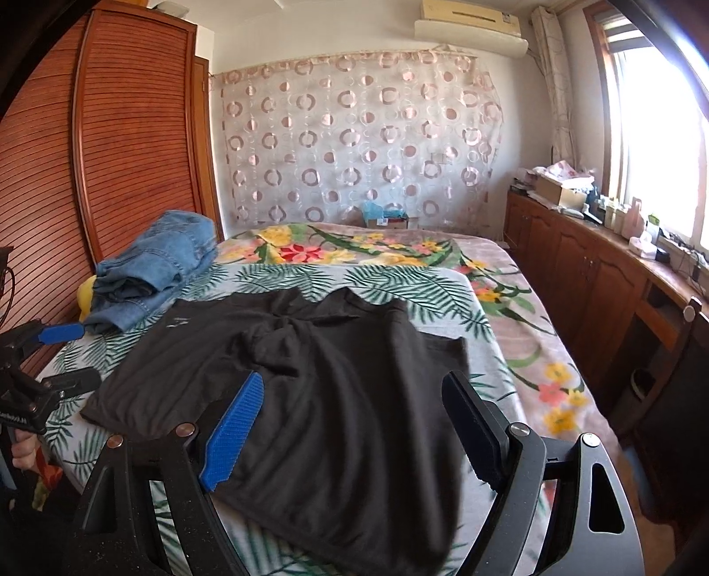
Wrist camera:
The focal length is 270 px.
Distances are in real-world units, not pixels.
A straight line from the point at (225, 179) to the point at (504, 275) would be two hundred twenty-five centimetres long.
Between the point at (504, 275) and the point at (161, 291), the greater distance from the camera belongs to the point at (504, 275).
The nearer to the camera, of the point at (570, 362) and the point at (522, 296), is the point at (570, 362).
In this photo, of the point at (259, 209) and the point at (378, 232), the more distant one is the point at (259, 209).
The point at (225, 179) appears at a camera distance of two hundred five centimetres.
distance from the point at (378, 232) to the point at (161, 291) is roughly one hundred twenty-two centimetres
